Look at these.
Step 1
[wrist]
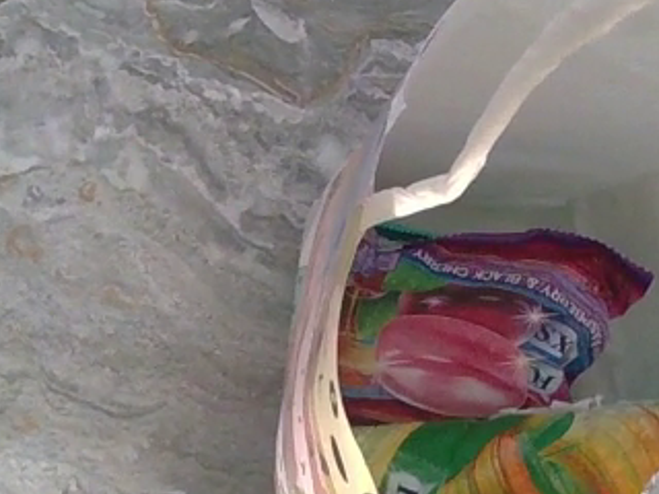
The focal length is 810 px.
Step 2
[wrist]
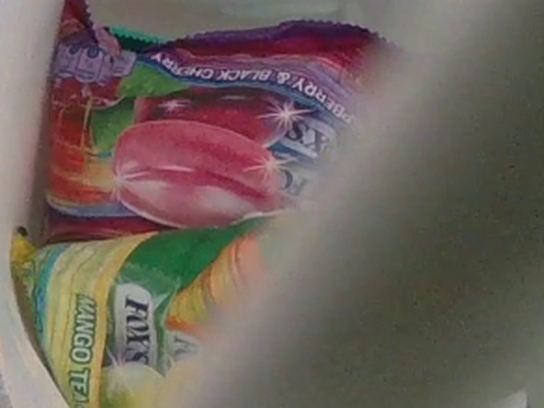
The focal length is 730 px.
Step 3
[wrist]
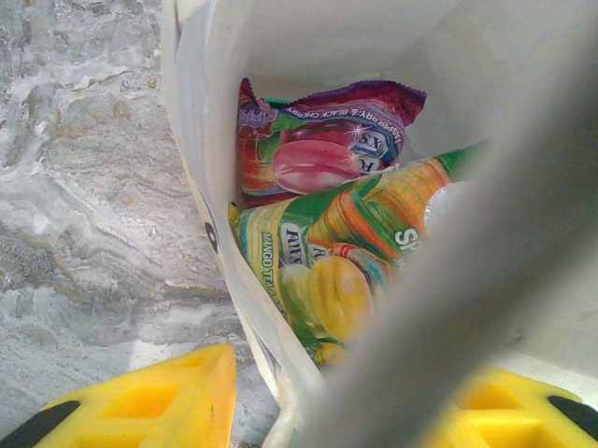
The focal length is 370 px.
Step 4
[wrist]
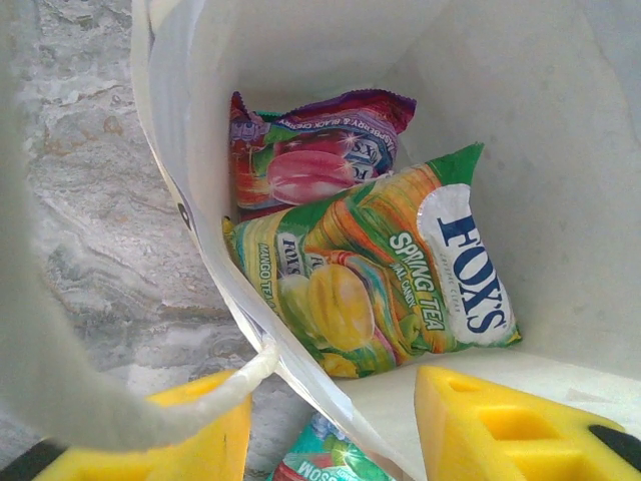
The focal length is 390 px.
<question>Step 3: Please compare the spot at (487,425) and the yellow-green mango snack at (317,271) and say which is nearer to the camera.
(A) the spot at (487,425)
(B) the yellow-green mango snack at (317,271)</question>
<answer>A</answer>
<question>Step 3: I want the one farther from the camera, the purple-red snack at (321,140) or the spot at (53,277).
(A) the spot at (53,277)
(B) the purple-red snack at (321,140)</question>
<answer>A</answer>
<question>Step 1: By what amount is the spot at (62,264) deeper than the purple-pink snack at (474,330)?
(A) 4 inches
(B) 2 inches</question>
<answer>A</answer>
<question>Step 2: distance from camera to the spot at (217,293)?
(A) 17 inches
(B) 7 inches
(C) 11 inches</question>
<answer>B</answer>
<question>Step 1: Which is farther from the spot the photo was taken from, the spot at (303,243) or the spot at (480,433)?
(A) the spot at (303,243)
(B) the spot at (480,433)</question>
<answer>A</answer>
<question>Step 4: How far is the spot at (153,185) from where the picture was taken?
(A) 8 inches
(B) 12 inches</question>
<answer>B</answer>
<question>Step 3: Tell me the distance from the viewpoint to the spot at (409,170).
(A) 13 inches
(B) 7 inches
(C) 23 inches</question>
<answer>B</answer>
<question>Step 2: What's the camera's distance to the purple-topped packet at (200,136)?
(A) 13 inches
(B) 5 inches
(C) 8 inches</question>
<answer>C</answer>
